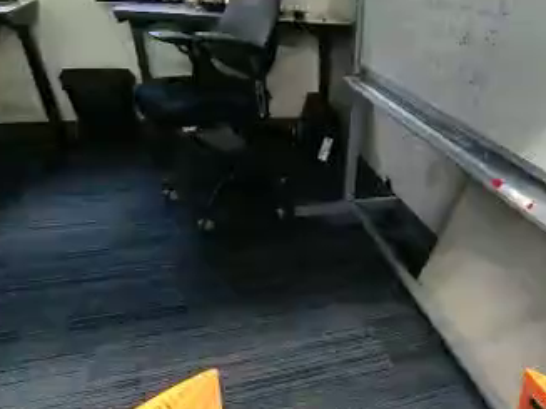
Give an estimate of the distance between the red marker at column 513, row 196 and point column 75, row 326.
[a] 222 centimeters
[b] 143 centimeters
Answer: [b]
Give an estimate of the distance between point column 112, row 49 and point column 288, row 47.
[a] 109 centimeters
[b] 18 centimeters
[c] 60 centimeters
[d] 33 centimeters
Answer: [a]
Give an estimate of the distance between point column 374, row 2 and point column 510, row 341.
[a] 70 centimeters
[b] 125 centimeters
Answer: [b]
